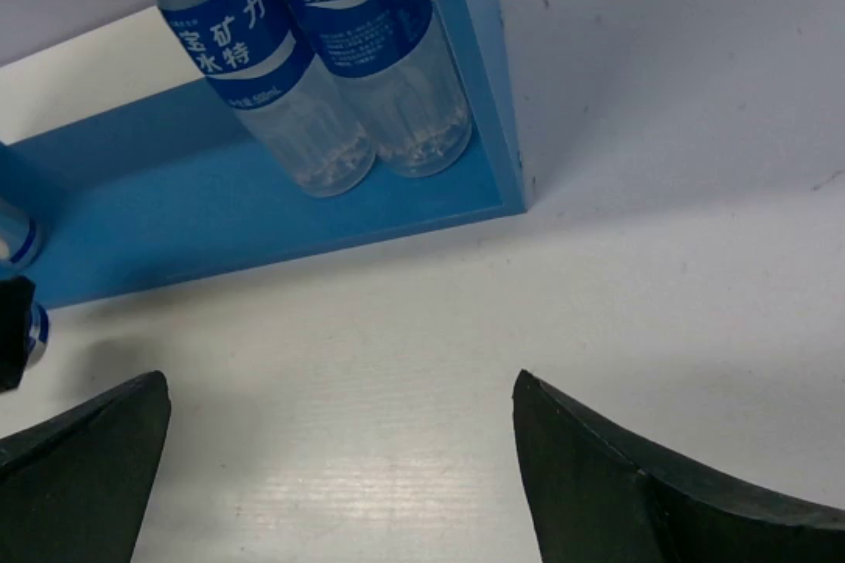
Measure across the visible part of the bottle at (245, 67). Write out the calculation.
Real size ≈ 5.6 cm
Opposite edges: (212, 86), (302, 36)
Apparent size = sqrt((302 - 212)^2 + (86 - 36)^2) = 103 px
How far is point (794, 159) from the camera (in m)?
0.325
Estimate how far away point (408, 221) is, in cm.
39.2
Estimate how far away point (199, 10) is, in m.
0.290
